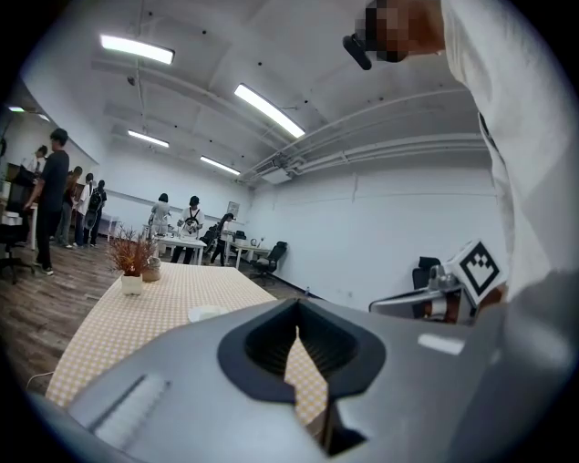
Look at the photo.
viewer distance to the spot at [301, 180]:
3.6 m
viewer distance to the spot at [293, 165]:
3.1 m
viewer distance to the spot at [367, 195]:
2.3 m
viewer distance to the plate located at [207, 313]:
0.4 m
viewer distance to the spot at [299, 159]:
2.9 m
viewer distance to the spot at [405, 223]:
1.8 m
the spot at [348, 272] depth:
2.3 m
